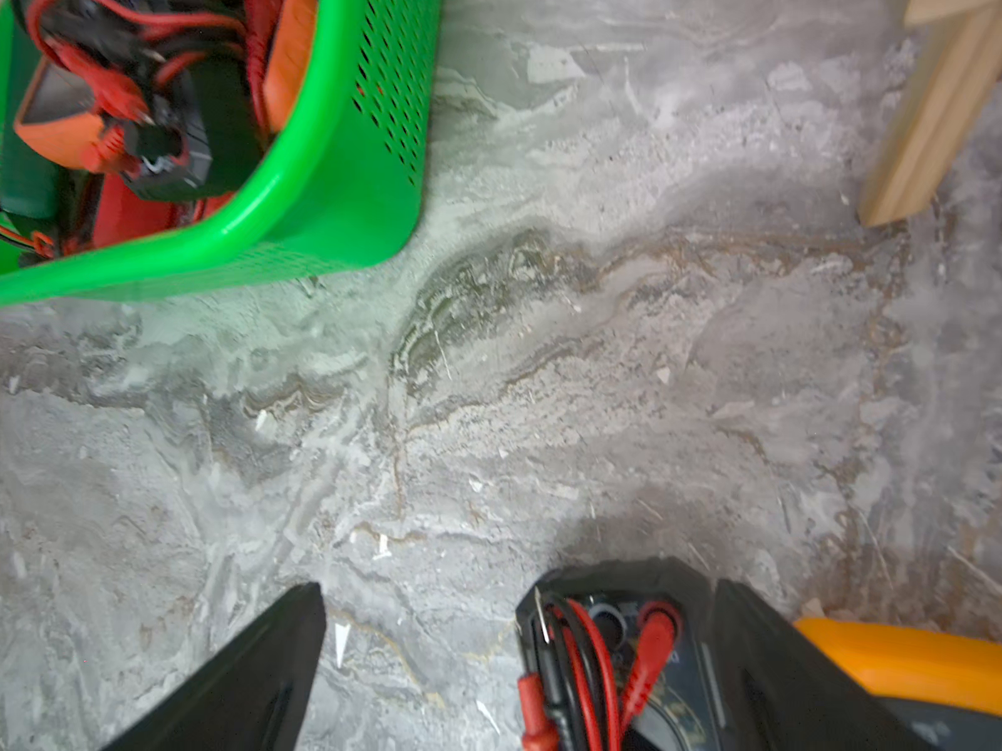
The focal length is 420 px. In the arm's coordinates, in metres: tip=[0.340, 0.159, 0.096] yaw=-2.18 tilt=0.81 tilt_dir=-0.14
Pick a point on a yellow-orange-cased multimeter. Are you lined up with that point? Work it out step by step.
Yellow-orange-cased multimeter: at (959, 670)
Spot straight below the gripper: (611, 555)
Gap right in the image ≈ 0.091 m
Gap up in the image ≈ -0.015 m
Image right, in the arm's axes = (cos(yaw), sin(yaw)) = (cos(-2.18), sin(-2.18)) = (-0.572, -0.820)
Image up, in the arm's axes = (-sin(yaw), cos(yaw)) = (0.820, -0.572)
Move = gap right × image right + gap up × image up = 0.091 × (-0.572, -0.820) + (-0.015) × (0.820, -0.572) = (-0.064, -0.066) m
Target = tip + move = (0.340, 0.159) + (-0.064, -0.066) = (0.276, 0.093) m
Distance to move = √((-0.064)² + (-0.066)²) = 0.092 m
Lined up (within 0.02 m)? 0.092 ≥ 0.02, so no
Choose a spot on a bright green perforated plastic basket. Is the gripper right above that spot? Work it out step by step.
Bright green perforated plastic basket: at (346, 215)
Spot straight below the gripper: (611, 555)
Gap right in the image ≈ -0.097 m
Gap up in the image ≈ 0.131 m
Image right, in the arm's axes = (cos(yaw), sin(yaw)) = (cos(-2.18), sin(-2.18)) = (-0.572, -0.820)
Image up, in the arm's axes = (-sin(yaw), cos(yaw)) = (0.820, -0.572)
Move = gap right × image right + gap up × image up = -0.097 × (-0.572, -0.820) + 0.131 × (0.820, -0.572) = (0.163, 0.005) m
Target = tip + move = (0.340, 0.159) + (0.163, 0.005) = (0.503, 0.164) m
Distance to move = √(0.163² + 0.005²) = 0.163 m
Lined up (within 0.02 m)? 0.163 ≥ 0.02, so no
